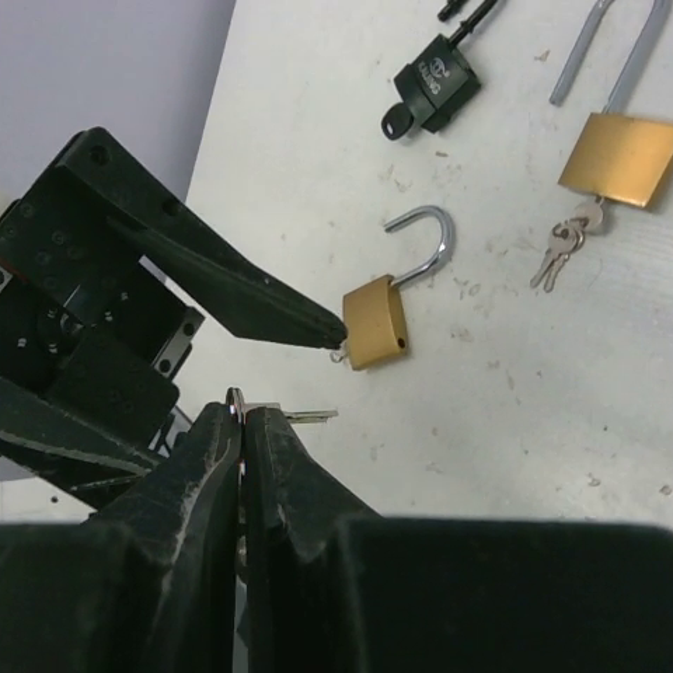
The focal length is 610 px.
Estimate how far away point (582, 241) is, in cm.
37.0
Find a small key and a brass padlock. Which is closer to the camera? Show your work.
Small key: at (567, 239), depth ≈ 37.6 cm
Brass padlock: at (372, 304), depth ≈ 48.8 cm
Depths: 37.6 < 48.8
Answer: small key
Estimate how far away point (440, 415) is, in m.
0.445
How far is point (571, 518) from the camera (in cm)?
36.5
